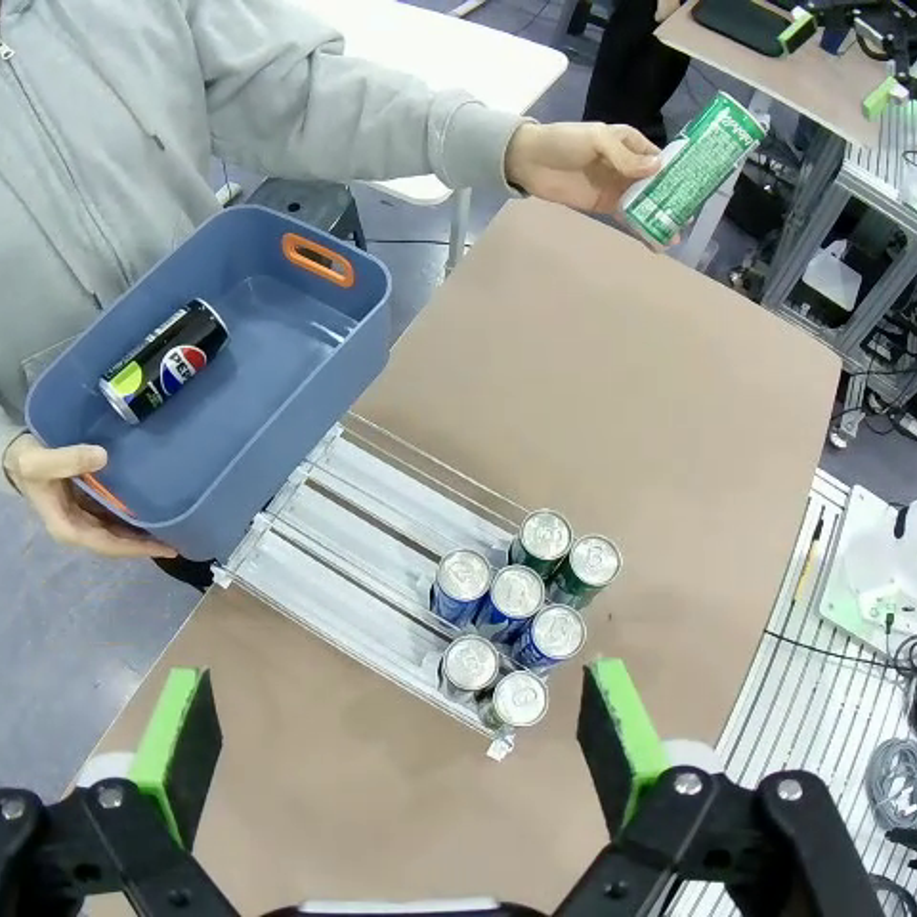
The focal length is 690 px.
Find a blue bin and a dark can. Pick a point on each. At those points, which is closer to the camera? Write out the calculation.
Blue bin: at (302, 297), depth ~ 63.7 cm
Dark can: at (191, 335), depth ~ 55.7 cm
Compare the depths: 55.7 < 63.7
Closer: dark can
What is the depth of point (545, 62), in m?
1.23
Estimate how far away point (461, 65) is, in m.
1.22
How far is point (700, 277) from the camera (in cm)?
98.3
